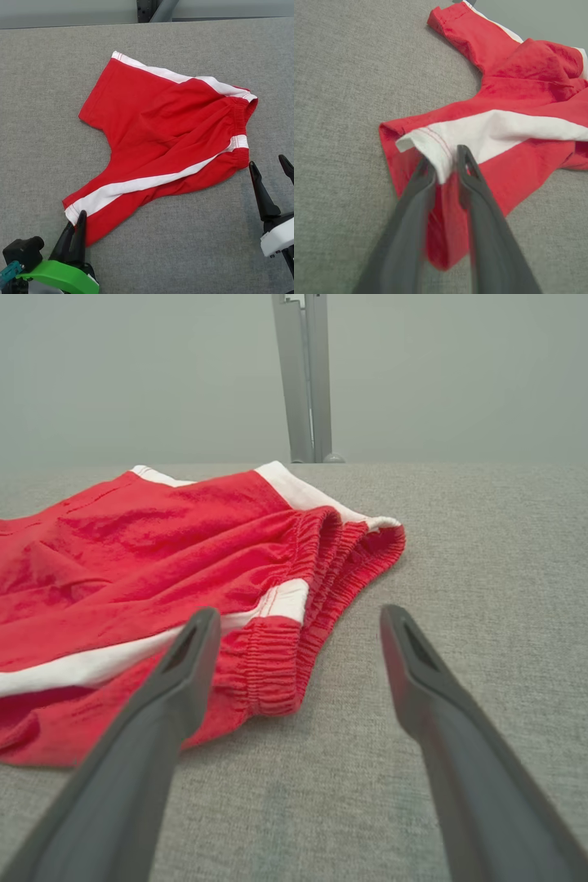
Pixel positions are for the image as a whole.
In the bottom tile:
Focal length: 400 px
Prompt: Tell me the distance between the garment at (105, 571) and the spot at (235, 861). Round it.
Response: 6 inches

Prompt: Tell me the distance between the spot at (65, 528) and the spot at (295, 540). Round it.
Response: 6 inches

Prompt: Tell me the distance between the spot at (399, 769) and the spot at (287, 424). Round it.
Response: 23 inches

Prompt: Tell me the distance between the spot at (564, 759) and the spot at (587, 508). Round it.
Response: 8 inches

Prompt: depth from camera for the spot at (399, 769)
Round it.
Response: 6 inches

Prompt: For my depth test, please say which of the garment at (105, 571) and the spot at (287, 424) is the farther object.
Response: The spot at (287, 424)

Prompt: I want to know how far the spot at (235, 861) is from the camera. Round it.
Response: 5 inches

